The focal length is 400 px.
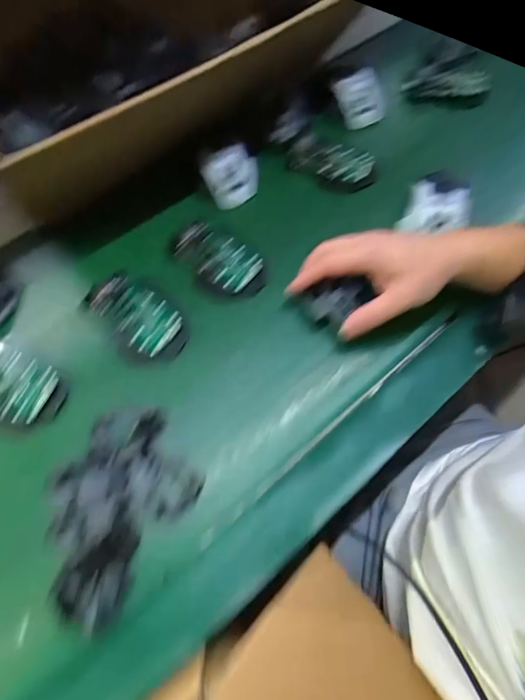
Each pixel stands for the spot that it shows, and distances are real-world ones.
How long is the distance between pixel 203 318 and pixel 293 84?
0.353 m

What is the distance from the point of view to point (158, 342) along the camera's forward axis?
397 millimetres

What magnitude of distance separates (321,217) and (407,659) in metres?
0.501

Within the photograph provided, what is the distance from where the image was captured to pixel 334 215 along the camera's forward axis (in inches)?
21.62

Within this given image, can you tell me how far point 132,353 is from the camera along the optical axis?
39.7 cm

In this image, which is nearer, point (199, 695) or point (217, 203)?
point (199, 695)

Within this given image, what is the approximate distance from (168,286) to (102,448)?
17.5cm

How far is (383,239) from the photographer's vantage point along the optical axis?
0.375m

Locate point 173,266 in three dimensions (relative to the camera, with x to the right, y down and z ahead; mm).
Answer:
(-94, -89, 424)

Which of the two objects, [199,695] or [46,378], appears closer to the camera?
[199,695]

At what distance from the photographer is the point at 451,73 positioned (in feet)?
1.768

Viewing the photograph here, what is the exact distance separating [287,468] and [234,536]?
0.235ft

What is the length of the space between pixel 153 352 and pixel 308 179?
29.0 centimetres

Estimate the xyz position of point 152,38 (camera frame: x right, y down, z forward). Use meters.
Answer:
(-0.112, -0.319, 0.408)

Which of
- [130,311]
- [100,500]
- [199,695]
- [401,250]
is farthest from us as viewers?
[130,311]

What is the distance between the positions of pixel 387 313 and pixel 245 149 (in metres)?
0.271

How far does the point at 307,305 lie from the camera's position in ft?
1.331

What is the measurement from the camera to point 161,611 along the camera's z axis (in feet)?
1.014

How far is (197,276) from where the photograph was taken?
42.7 cm

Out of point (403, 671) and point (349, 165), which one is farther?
point (349, 165)

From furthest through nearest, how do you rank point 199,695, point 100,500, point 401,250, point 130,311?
point 130,311 > point 401,250 > point 100,500 > point 199,695

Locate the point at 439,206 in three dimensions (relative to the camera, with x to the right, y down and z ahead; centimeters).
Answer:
(19.2, -15.5, 43.2)

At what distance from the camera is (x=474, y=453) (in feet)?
1.485
